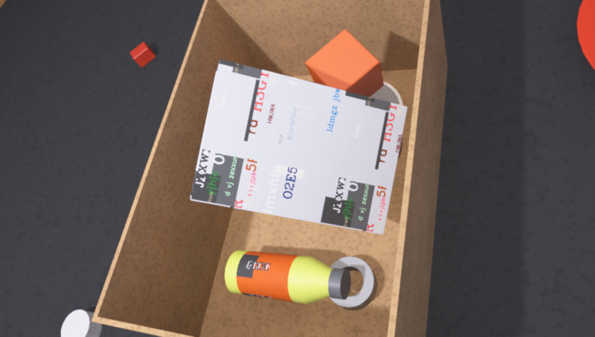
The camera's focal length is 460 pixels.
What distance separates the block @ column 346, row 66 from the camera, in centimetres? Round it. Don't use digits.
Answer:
forty-six centimetres
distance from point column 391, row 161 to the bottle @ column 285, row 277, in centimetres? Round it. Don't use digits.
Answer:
sixteen centimetres
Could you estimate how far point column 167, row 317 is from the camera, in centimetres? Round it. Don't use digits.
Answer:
forty-nine centimetres
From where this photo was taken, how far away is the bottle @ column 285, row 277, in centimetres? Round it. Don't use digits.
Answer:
forty-seven centimetres
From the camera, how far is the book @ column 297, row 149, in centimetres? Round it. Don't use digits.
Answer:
forty-one centimetres
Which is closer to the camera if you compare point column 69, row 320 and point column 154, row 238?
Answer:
point column 154, row 238
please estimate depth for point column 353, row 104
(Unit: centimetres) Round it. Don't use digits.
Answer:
forty-three centimetres
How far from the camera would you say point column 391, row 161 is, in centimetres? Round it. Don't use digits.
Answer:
forty-four centimetres
